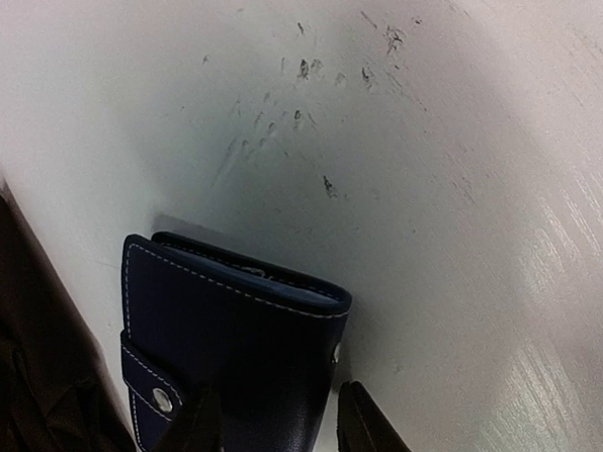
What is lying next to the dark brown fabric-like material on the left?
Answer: A dark wallet-like case with pale stitching is next to it.
Please estimate how far the pouch at (235, 332) lies from the spot at pixel (229, 31). Reply in plain English.
Answer: Straight-line distance, the pouch at (235, 332) to the spot at pixel (229, 31): 9.1 cm.
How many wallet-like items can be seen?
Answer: Just one.
Is the spot at pixel (182, 136) farther from the camera than the spot at pixel (392, 8), or is it the other way around? Use a full sentence.
Answer: In this photo, of the spot at pixel (182, 136) and the spot at pixel (392, 8), the more distant one is the spot at pixel (182, 136).
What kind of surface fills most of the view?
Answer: It is a smooth, whitish surface with dark scuffs and scratches.
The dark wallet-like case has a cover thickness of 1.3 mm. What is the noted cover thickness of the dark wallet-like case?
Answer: 1.3 mm
